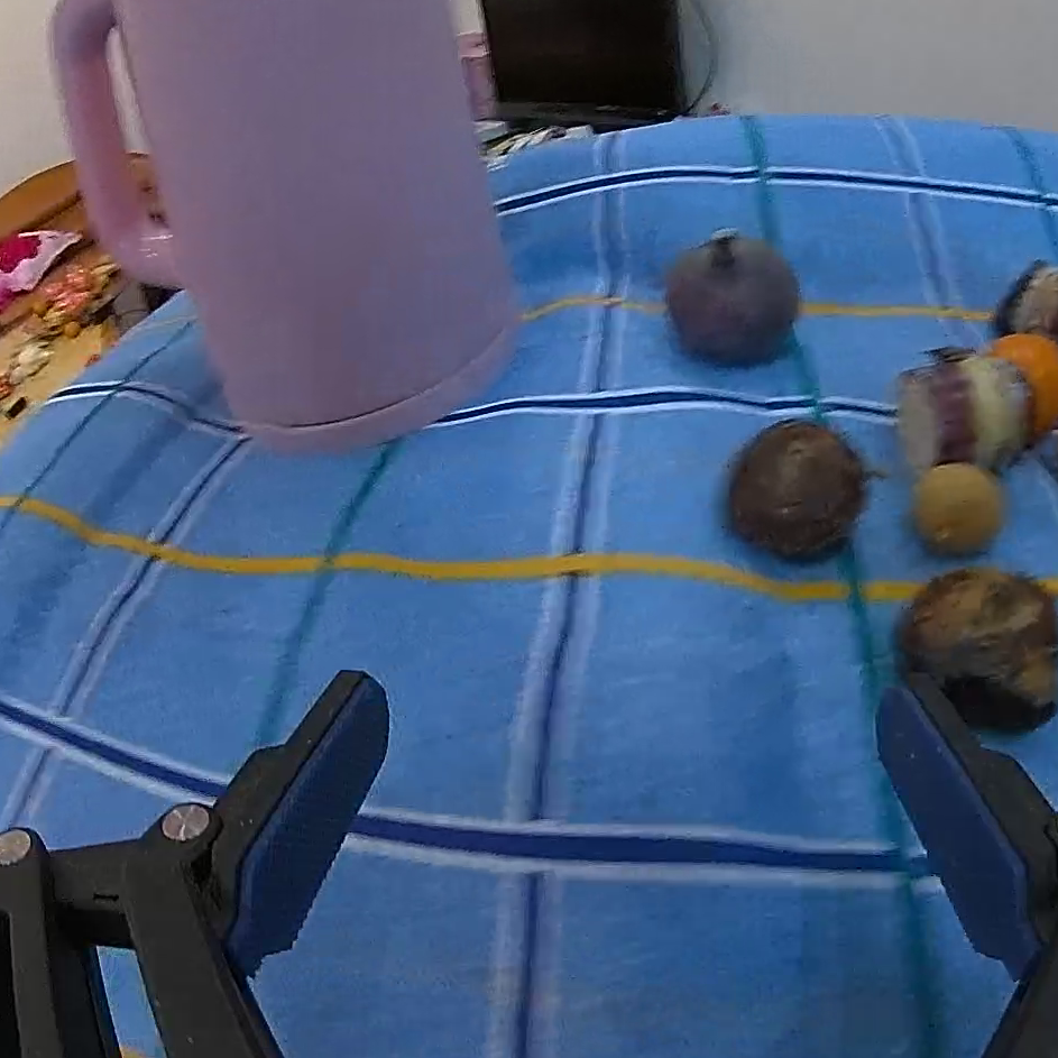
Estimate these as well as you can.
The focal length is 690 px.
Question: Who's closer to the camera, the purple fig-like fruit at (x=730, y=293) or the small yellow-brown fruit at (x=955, y=495)?
(A) the purple fig-like fruit
(B) the small yellow-brown fruit
Answer: (B)

Question: Find the real distance, not the image one, between the small yellow-brown fruit at (x=955, y=495) and the round dark-brown fruit at (x=799, y=475).
(A) 4 cm
(B) 3 cm
(C) 2 cm
(D) 7 cm
Answer: (A)

Question: Planning a pinch grasp: is the purple fig-like fruit at (x=730, y=293) narrower than the 10 cm finger gap?
(A) No
(B) Yes
Answer: (B)

Question: For a two-finger grasp, how wide is the round dark-brown fruit at (x=799, y=475)?
(A) 2 cm
(B) 4 cm
Answer: (B)

Question: Guess how far the round dark-brown fruit at (x=799, y=475) is from the lens.
(A) 10 cm
(B) 18 cm
(C) 5 cm
Answer: (B)

